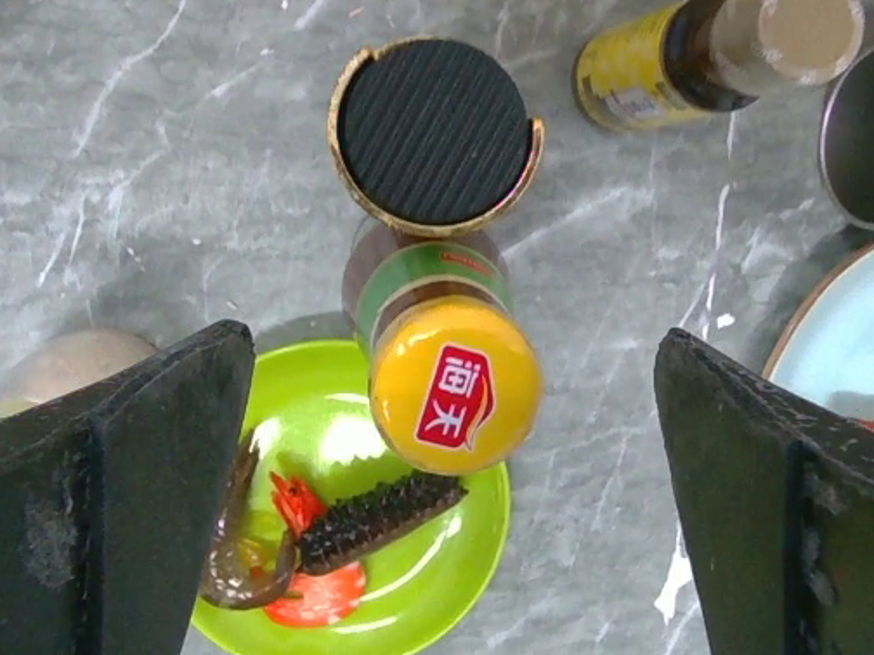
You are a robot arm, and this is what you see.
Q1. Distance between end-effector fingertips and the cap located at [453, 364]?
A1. ~12 millimetres

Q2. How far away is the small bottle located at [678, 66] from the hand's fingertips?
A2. ~122 millimetres

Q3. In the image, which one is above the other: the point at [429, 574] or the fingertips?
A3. the fingertips

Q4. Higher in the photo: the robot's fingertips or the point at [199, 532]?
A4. the robot's fingertips

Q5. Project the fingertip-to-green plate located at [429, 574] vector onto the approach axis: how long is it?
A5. ~18 millimetres

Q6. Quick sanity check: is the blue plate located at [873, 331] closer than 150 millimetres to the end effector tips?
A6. no

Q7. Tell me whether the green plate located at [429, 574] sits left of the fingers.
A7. yes

